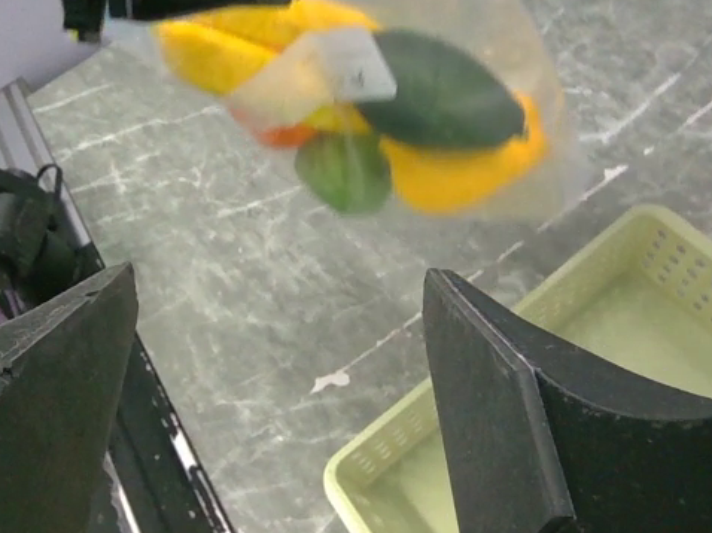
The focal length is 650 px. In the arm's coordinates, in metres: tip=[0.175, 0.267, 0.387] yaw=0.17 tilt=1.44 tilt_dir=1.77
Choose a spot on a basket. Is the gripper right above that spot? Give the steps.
Basket: pixel (650, 299)
Where the gripper would land: (430, 503)
Error right in the picture ~ 0.180 m
Error up in the picture ~ 0.136 m
Picture right, in the arm's axes = (cos(yaw), sin(yaw)) = (cos(0.17), sin(0.17)) = (0.986, 0.169)
Picture up, in the arm's axes = (-sin(yaw), cos(yaw)) = (-0.169, 0.986)
Move = error right * picture right + error up * picture up = 0.180 * (0.986, 0.169) + 0.136 * (-0.169, 0.986) = (0.154, 0.165) m
New position = tip + move = (0.175, 0.267) + (0.154, 0.165) = (0.329, 0.432) m
Length of the move = sqrt(0.154**2 + 0.165**2) = 0.226 m
Lined up (within 0.02 m)? 0.226 >= 0.02, so no
